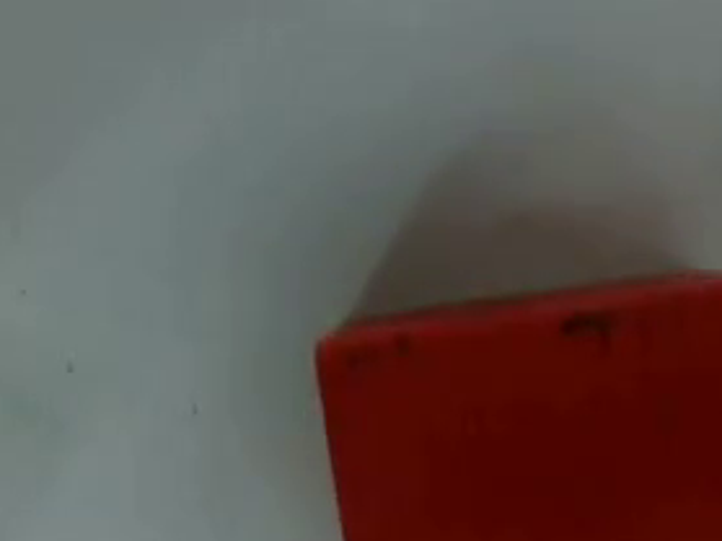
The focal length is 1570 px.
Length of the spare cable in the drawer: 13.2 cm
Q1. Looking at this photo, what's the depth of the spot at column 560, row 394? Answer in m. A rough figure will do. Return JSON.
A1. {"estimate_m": 0.17}

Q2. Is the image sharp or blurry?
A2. Blurry, soft focus

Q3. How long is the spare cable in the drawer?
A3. 13.2 cm

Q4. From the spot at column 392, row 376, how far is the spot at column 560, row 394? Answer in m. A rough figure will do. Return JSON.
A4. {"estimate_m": 0.02}

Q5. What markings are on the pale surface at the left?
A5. A few small dark specks

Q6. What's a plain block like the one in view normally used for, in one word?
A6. Building

